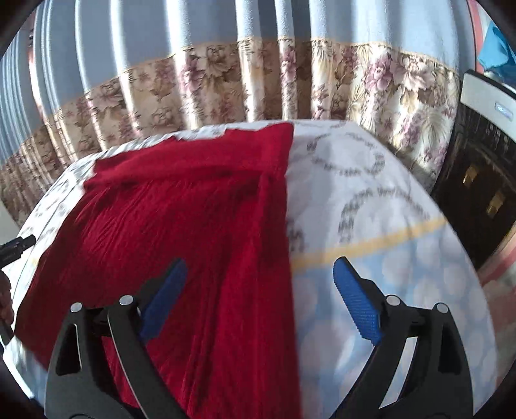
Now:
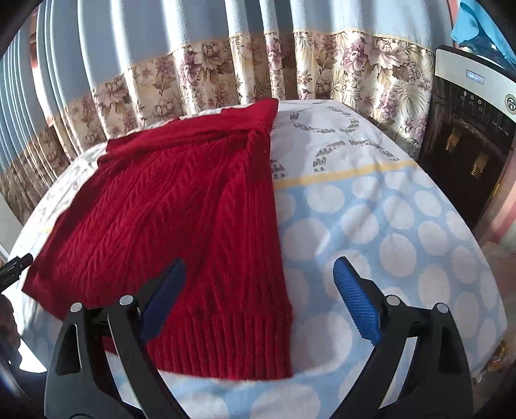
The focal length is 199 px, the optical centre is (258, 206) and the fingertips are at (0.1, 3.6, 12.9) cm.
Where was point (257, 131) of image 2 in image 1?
[270, 177]
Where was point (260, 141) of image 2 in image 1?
[273, 192]
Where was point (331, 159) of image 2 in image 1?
[359, 220]
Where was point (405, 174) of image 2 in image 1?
[437, 241]
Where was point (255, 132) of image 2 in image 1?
[267, 178]
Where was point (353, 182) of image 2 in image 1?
[384, 258]
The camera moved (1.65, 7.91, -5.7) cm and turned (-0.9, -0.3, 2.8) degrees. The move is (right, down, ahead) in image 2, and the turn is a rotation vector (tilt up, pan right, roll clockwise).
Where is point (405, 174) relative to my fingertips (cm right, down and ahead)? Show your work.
Match in image 1: (437, 241)
Lens distortion: too large to triangulate
Estimated depth ≈ 23.9 cm
Right of the camera ≈ 22.5 cm
Down from the camera ≈ -4.8 cm
From the fingertips = (right, down, depth) - fingertips = (22.5, -4.8, 23.9) - (0.1, 3.6, 12.9) = (22.4, -8.4, 11.0) cm
Is that point where the fingertips would close? no
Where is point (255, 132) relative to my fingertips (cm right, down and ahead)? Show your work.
Match in image 1: (267, 178)
Lens distortion: too large to triangulate
Estimated depth ≈ 29.9 cm
Right of the camera ≈ -0.5 cm
Down from the camera ≈ -11.7 cm
From the fingertips = (right, down, depth) - fingertips = (-0.5, -11.7, 29.9) - (0.1, 3.6, 12.9) = (-0.6, -15.3, 17.0) cm
Is that point where the fingertips would close? no
